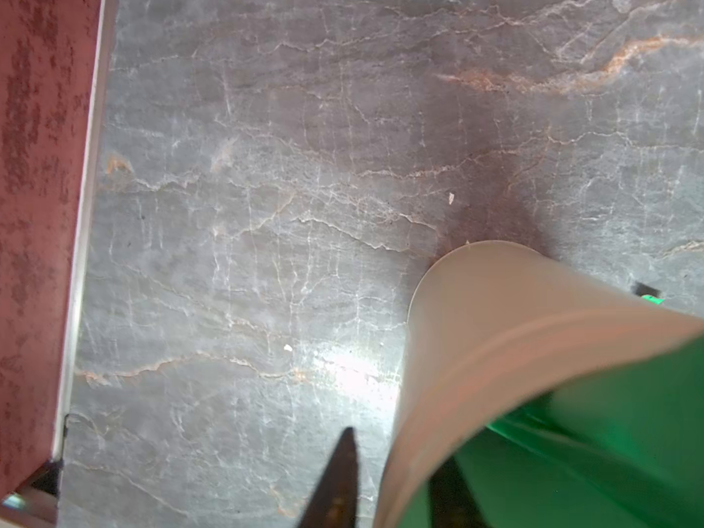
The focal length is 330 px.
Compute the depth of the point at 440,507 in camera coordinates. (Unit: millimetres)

67 mm

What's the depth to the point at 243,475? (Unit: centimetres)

26.2 cm

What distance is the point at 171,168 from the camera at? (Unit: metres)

0.235 m

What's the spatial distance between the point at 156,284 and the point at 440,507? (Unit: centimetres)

24.2 cm

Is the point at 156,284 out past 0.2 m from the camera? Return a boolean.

True

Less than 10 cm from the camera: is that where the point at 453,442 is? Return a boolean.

True

